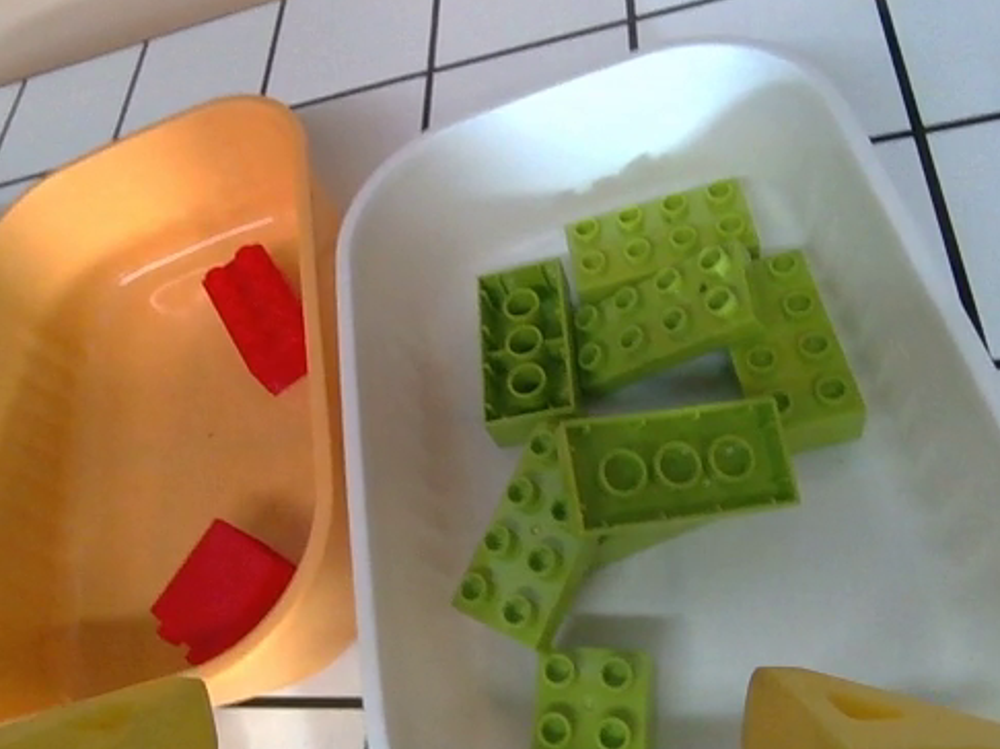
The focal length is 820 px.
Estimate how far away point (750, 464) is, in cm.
22.6
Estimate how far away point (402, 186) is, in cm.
28.9
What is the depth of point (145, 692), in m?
0.08
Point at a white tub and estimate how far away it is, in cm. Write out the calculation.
Location: (951, 597)
Endpoints: (359, 619), (975, 352)
Size in the image = sqrt((975 - 359)**2 + (619 - 352)**2) = 671 px
Real size ~ 16.3 cm
Depth = focal length * real size / size in the image = 820 * 16.3 / 671 = 19.9 cm
